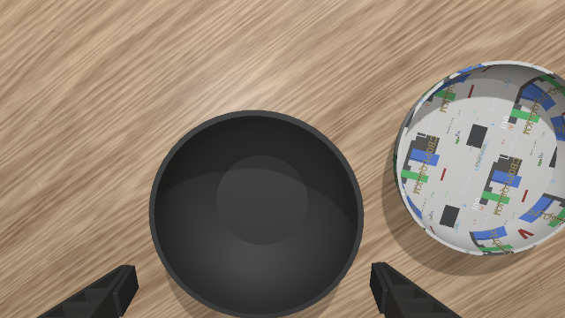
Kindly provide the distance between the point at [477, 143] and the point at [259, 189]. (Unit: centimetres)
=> 13.3 centimeters
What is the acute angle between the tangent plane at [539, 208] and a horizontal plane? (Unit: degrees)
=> 59°
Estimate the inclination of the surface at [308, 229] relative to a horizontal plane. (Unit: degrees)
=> 31°
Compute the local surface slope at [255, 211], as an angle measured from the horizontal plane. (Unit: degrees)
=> 0°
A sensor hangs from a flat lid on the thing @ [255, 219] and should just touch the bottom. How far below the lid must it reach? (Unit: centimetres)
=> 3.6 centimeters
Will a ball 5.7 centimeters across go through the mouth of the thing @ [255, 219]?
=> yes
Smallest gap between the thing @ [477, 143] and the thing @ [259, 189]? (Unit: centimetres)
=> 2.4 centimeters
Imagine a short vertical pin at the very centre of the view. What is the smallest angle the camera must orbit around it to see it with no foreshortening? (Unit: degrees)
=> 82°
